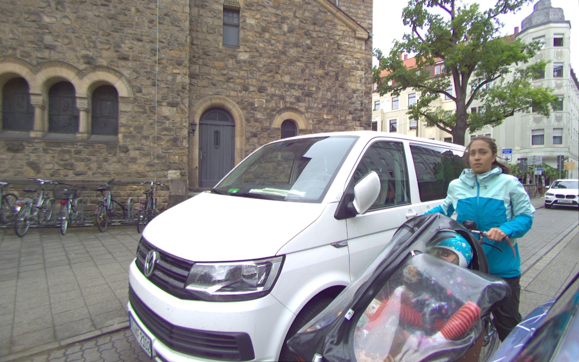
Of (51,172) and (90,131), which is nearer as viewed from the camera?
(51,172)

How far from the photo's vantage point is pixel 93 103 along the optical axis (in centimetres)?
862

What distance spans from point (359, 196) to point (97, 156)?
7.88 meters

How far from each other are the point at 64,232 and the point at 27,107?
4128 millimetres

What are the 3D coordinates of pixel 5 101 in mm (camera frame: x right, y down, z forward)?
(-7500, -1949, 8016)

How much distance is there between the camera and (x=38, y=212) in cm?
681

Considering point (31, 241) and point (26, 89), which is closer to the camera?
point (31, 241)

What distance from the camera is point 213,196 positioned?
2.85 m

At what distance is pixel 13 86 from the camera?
26.5ft

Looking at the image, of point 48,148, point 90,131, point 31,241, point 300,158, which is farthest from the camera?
point 90,131

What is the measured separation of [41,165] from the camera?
7.88m

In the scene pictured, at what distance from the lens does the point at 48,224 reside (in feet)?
23.7

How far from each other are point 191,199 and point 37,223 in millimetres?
6377

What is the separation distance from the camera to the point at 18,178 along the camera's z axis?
771cm

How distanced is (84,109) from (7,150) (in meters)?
2.03

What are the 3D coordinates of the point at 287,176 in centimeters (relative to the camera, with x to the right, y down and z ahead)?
(3, -1, 410)

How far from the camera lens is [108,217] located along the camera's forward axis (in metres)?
7.64

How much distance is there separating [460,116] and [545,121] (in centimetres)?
1564

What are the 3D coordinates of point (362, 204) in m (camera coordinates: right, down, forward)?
(0.81, 0.28, 3.16)

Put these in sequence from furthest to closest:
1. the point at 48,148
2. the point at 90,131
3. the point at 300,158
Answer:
the point at 90,131 > the point at 48,148 > the point at 300,158

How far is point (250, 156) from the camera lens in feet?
11.3

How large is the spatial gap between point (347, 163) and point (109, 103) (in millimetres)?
8709

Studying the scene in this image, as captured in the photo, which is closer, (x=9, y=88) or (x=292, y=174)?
(x=292, y=174)
